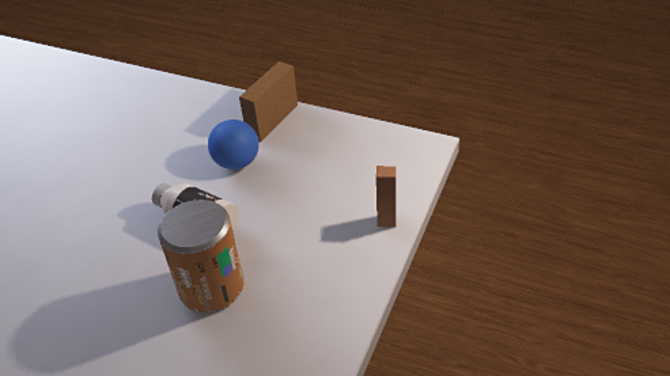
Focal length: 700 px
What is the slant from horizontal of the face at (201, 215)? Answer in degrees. Approximately 0°.
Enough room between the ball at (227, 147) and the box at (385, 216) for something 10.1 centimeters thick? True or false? True.
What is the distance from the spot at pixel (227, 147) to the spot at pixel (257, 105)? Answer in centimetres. Approximately 8.0 centimeters.
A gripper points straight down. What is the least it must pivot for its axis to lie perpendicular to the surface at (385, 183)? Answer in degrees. Approximately 88°.
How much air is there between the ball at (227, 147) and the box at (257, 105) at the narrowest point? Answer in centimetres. Approximately 1.6 centimeters.
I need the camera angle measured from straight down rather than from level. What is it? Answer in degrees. Approximately 45°.
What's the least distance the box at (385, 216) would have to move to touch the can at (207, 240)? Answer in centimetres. Approximately 17.1 centimeters.
